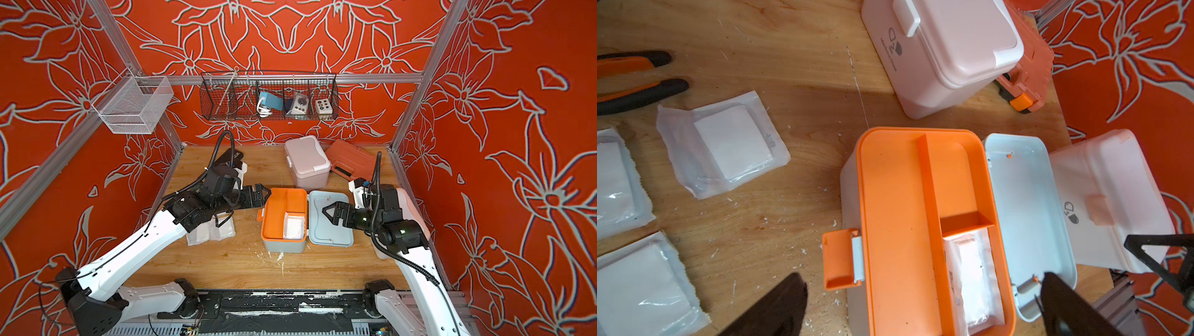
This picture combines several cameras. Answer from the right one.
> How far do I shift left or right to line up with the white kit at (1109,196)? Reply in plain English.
The lateral shift required before the jaws line up with the white kit at (1109,196) is 30.3 cm right.
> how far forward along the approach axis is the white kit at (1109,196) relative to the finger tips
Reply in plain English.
The approach-axis offset between the TCP and the white kit at (1109,196) is 24.6 cm.
